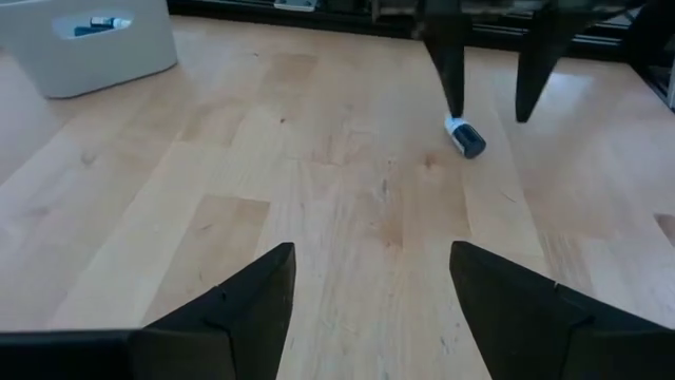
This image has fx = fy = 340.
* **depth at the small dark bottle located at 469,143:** 273 mm.
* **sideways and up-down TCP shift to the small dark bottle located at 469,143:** 93 mm to the right, 0 mm up.
